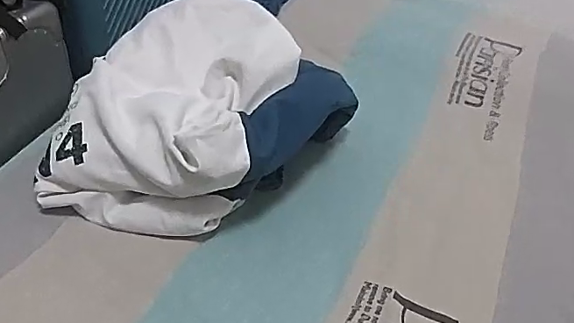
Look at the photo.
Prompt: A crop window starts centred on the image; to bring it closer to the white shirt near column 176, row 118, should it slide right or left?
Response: left

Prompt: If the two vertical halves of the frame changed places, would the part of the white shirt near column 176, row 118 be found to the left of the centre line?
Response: no

